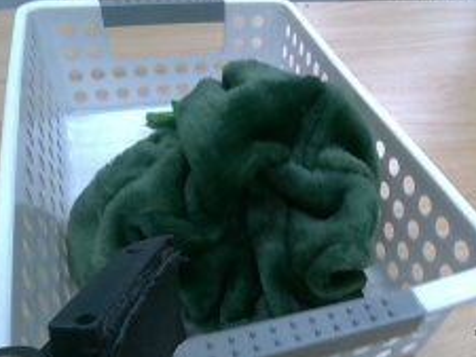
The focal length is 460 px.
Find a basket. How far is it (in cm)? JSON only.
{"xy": [85, 87], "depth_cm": 30.9}
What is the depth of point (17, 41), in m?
0.24
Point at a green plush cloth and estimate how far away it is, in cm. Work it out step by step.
Location: (271, 182)
Opposite edges: (192, 319), (281, 70)
Size in pixels = √((281 - 192)² + (319 - 70)²) = 264 px
Physical size ≈ 11.4 cm
Depth = focal length × physical size / size in pixels = 460 × 11.4 / 264 = 19.9 cm
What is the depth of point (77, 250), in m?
0.21
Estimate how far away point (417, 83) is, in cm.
40.8
